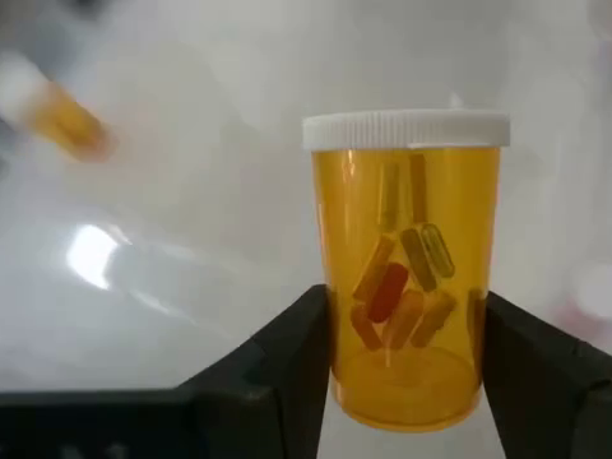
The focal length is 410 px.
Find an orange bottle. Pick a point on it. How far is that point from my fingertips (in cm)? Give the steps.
Where the fingertips would meet: pixel (404, 305), depth ≈ 11.0 cm
Orange bottle: pixel (403, 260), depth ≈ 8.1 cm
Forward = object depth - fingertip depth = 8.1 - 11.0 = -2.9 cm
Right of the fingertips ≈ -0.3 cm
Down from the fingertips ≈ -1.4 cm
Distance = sqrt(forward^2 + right^2 + down^2) = sqrt((-2.9)^2 + (-0.3)^2 + (-1.4)^2) = 3.2 cm
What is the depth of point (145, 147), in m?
0.352
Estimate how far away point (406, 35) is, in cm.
33.9
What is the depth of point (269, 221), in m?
0.302
